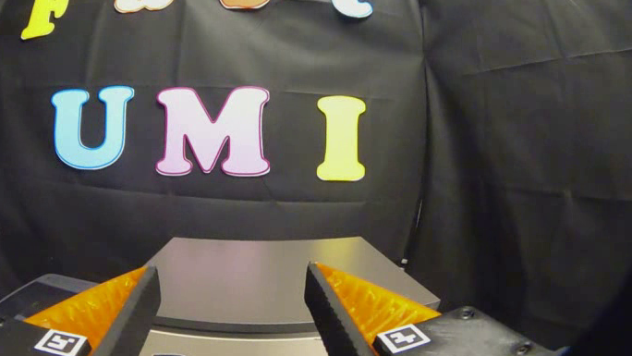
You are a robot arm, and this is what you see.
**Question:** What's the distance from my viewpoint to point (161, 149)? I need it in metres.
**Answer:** 0.818 m.

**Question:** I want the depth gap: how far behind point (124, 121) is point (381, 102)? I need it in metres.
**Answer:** 0.164 m.

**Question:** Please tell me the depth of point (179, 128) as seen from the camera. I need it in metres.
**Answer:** 0.828 m.

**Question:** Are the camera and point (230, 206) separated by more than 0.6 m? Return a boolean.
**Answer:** True

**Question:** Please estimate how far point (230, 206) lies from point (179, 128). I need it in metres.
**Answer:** 0.315 m.

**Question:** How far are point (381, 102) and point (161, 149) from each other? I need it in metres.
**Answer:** 0.716 m.

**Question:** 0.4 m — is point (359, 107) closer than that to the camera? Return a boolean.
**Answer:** False

